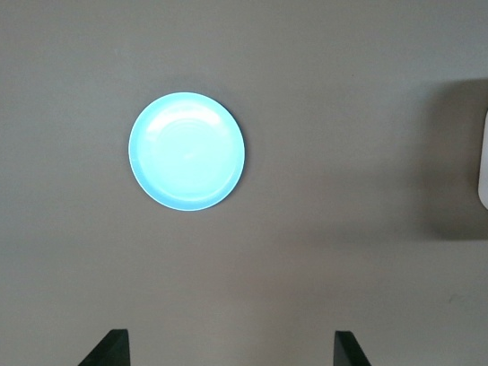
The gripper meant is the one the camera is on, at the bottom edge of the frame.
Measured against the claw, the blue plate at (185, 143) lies left.
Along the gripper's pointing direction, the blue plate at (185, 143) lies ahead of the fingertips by 0.41 metres.
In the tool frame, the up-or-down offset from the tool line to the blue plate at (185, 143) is 0.15 metres up.
